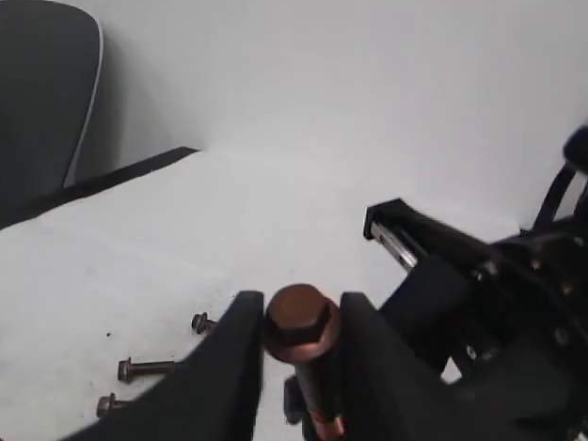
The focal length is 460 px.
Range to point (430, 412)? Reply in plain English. From the lens, point (430, 412) is about 69 millimeters away.
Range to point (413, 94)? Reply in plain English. From the lens, point (413, 94) is about 722 millimeters away.
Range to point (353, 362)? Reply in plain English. From the lens, point (353, 362) is about 97 millimeters away.
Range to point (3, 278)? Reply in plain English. From the lens, point (3, 278) is about 493 millimeters away.
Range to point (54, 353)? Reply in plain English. From the lens, point (54, 353) is about 405 millimeters away.
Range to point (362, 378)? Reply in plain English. From the lens, point (362, 378) is about 89 millimeters away.
